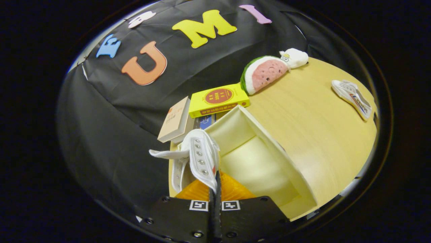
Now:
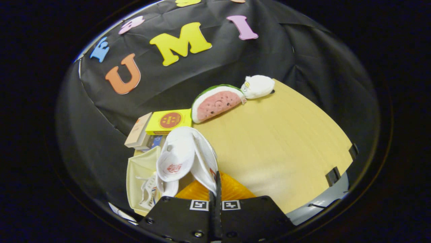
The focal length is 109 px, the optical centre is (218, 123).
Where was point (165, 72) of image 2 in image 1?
[195, 54]
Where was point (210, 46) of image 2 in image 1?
[235, 28]
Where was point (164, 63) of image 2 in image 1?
[193, 45]
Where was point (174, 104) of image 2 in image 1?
[213, 85]
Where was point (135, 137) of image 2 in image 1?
[175, 124]
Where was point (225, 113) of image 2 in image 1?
[277, 81]
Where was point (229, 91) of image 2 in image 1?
[276, 59]
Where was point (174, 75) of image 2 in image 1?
[206, 55]
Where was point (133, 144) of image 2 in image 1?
[172, 135]
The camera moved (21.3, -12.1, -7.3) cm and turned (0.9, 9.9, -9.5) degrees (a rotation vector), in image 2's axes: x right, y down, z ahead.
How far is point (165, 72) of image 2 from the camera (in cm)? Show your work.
Same point in image 1: (195, 54)
Lens distortion: too large to triangulate
Depth ≈ 59.3 cm
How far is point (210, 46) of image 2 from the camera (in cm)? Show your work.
Same point in image 1: (235, 28)
Lens distortion: too large to triangulate
Depth ≈ 53.7 cm
